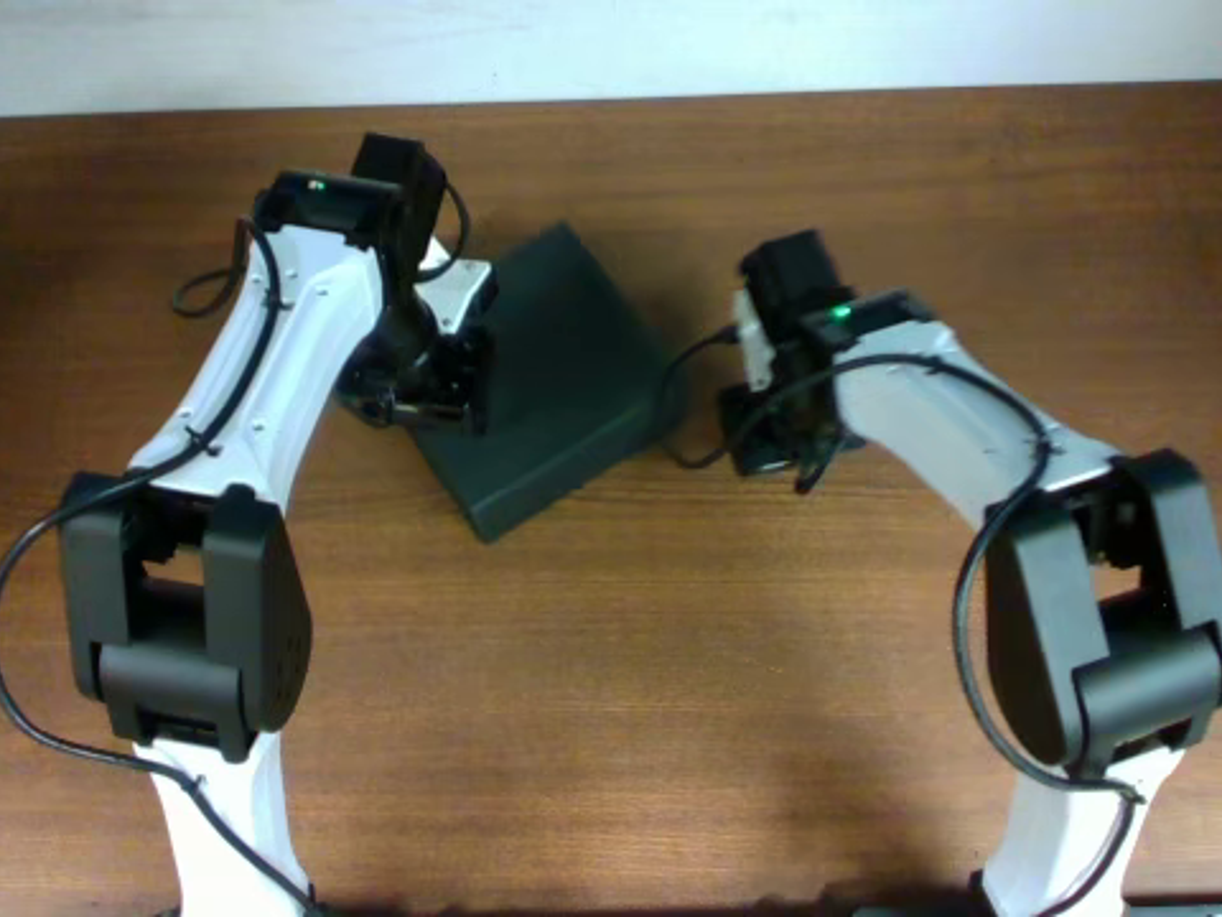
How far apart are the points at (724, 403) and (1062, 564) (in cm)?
38.6
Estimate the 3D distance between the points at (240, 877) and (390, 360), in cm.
31.4
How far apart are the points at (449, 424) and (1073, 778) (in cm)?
44.2
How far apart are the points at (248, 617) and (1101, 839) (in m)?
0.43
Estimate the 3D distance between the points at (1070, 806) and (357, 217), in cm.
46.3
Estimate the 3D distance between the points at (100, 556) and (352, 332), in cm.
18.4
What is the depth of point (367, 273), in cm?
61.1
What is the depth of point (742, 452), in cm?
84.8
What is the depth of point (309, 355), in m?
0.56
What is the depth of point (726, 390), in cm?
85.9
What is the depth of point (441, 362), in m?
0.77
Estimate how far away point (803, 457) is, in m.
0.85
